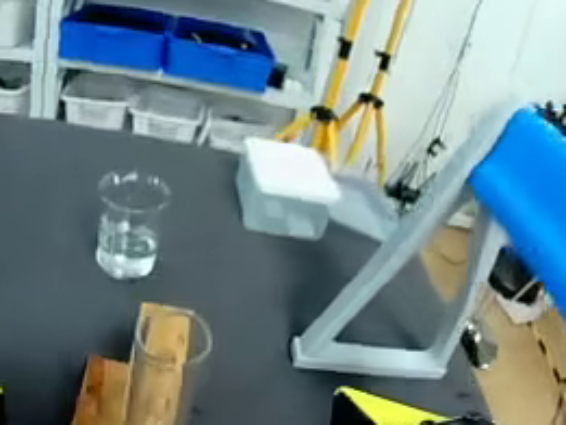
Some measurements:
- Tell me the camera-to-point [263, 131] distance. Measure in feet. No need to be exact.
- 7 feet
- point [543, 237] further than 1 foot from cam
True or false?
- false
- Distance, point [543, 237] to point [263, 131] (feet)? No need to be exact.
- 7 feet
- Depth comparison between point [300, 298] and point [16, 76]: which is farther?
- point [16, 76]
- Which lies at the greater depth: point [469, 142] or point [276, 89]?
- point [276, 89]
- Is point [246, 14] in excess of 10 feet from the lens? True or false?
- false
